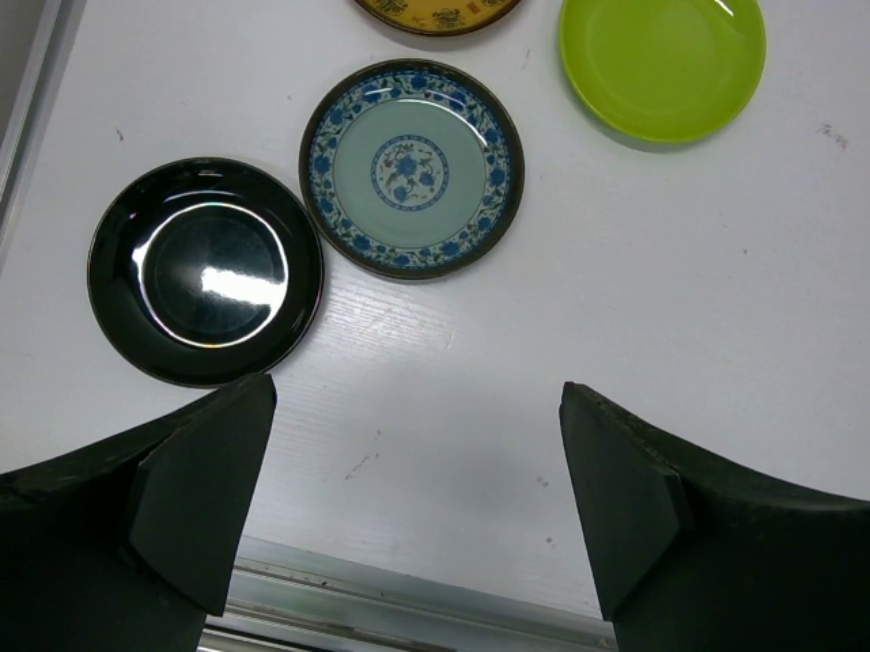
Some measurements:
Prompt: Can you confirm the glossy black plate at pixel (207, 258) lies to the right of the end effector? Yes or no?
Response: no

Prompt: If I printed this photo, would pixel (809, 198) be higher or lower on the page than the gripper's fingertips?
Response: Pixel (809, 198) is higher in the photo.

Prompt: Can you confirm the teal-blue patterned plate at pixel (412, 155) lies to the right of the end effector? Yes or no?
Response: no

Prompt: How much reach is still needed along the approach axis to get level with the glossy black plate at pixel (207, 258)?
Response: Estimated 17.8 centimeters.

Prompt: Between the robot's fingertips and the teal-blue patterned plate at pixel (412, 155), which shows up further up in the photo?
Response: In the photo, the teal-blue patterned plate at pixel (412, 155) appears further up.

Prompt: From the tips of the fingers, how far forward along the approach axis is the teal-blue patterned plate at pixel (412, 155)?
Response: The teal-blue patterned plate at pixel (412, 155): 24.6 centimeters.

